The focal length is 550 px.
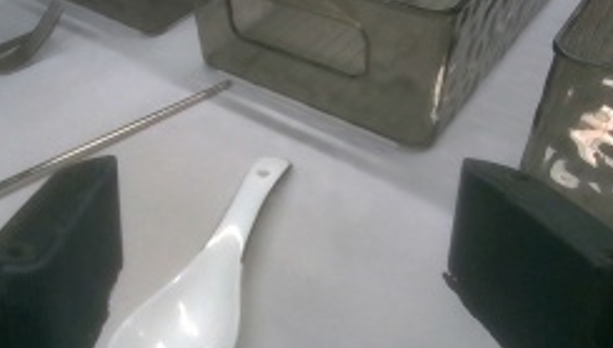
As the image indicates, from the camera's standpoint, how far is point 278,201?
0.838ft

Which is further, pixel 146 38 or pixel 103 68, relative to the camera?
pixel 146 38

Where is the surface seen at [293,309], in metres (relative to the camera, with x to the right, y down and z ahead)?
(-0.006, 0.053, 0.217)

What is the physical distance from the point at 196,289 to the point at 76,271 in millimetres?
142

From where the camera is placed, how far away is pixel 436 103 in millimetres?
257

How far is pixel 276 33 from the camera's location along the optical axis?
29.0 cm

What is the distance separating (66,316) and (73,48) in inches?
12.79

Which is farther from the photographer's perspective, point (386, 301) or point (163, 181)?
point (163, 181)

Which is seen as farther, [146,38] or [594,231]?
[146,38]

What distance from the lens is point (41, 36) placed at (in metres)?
0.358

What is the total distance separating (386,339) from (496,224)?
129 millimetres

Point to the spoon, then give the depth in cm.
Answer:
(201, 294), 21.2 cm

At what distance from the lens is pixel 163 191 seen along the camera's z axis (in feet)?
0.856

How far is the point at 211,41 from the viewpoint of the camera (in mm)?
314

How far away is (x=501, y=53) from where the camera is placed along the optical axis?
320mm

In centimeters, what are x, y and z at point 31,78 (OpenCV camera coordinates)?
(-17.8, -6.1, 33.0)

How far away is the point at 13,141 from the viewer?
288 millimetres

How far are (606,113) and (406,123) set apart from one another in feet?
0.283
